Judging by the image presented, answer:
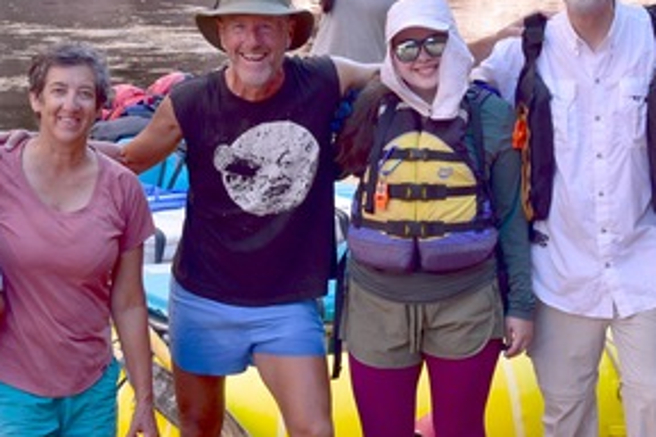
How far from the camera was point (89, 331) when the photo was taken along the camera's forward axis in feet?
12.5

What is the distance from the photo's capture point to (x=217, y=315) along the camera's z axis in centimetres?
404

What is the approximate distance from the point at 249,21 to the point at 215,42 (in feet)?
0.85

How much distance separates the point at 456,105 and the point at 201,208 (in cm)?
61

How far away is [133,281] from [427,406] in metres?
1.85

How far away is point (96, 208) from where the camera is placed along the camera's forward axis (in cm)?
380

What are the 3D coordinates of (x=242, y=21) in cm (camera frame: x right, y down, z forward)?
(-18, -42, 394)

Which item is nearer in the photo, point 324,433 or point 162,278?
point 324,433

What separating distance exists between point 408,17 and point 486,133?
0.30 m

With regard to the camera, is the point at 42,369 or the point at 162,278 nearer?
the point at 42,369

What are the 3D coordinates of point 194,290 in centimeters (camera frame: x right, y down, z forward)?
(-30, 16, 408)

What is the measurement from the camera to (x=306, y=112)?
158 inches

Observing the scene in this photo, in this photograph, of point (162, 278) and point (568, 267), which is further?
point (162, 278)

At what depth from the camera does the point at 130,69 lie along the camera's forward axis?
14.7 metres

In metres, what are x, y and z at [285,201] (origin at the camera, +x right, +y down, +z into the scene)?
(-0.09, -0.04, 3.99)

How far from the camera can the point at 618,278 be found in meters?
3.89

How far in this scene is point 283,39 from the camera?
400 centimetres

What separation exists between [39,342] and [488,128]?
1.05m

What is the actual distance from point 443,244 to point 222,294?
0.51 m

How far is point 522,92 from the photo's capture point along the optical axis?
156 inches

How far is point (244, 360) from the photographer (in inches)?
161
